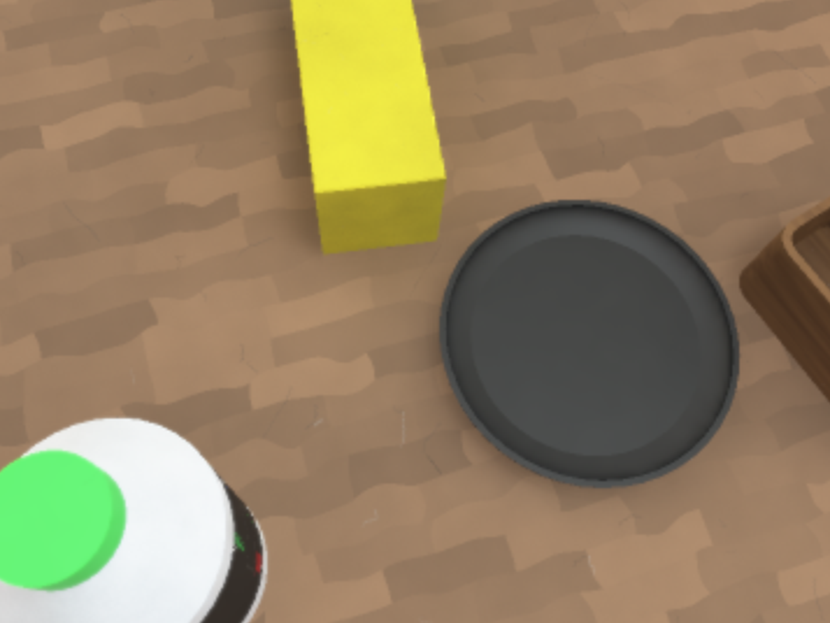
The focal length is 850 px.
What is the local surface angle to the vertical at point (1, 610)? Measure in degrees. around 36°
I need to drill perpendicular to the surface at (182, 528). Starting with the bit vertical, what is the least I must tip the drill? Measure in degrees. around 54°
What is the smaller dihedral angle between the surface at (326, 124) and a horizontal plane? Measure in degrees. around 0°
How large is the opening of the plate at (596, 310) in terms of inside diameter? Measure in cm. around 12.5 cm
